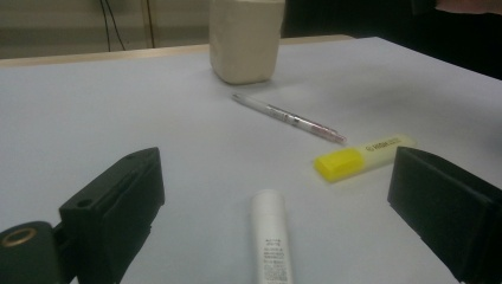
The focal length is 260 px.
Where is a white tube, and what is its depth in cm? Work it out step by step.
Pixel: (266, 202)
Edges: (253, 239), (286, 236)
Size in pixels = sqrt((286 - 253)^2 + (239 - 236)^2) = 33 px
Real size: about 2.0 cm
Depth = focal length * real size / size in pixels = 260 * 2.0 / 33 = 15.8 cm
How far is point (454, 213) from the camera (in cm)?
6.8
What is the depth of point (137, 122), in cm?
26.8
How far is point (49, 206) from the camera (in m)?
0.179
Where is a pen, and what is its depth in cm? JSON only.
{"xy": [294, 120], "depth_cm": 28.8}
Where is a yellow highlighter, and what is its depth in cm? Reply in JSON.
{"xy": [340, 163], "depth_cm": 22.6}
